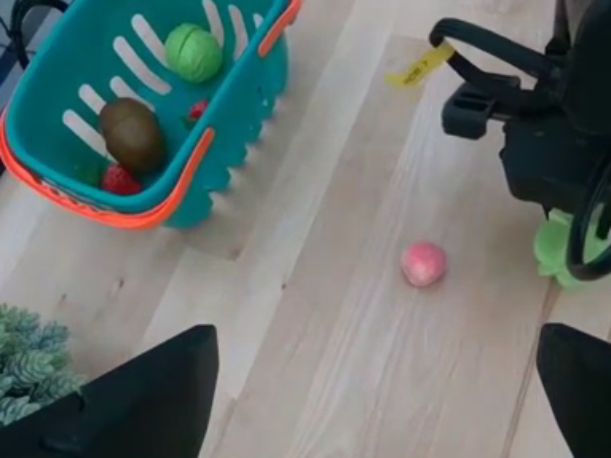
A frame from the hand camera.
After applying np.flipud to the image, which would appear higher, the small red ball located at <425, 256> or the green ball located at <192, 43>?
the small red ball
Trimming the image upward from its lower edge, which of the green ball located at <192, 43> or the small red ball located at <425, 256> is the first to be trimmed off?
the small red ball
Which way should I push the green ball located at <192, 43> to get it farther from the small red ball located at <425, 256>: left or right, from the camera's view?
left
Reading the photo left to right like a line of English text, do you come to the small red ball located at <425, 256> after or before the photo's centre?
after
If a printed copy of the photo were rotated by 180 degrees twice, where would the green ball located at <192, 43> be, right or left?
left
